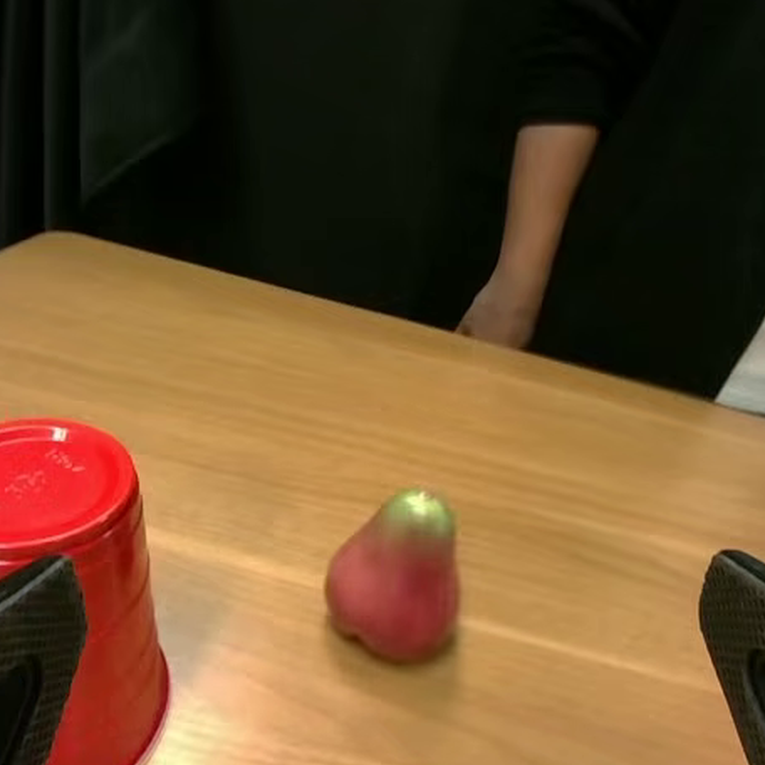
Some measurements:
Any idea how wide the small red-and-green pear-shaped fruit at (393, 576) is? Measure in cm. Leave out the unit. 5.8
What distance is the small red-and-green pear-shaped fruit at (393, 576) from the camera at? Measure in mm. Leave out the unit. 279
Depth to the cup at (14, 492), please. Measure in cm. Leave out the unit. 19.4
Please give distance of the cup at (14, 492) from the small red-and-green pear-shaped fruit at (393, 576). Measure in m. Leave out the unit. 0.151
